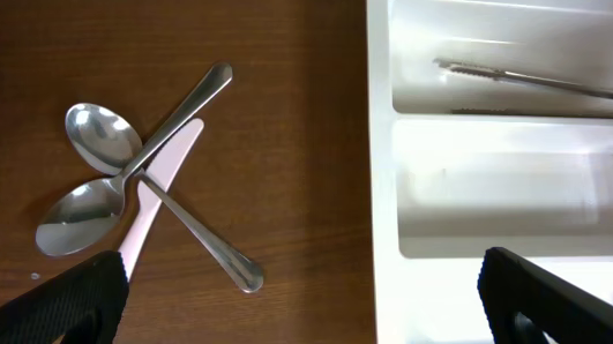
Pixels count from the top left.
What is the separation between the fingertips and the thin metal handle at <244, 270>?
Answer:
The gap is 20.5 centimetres.
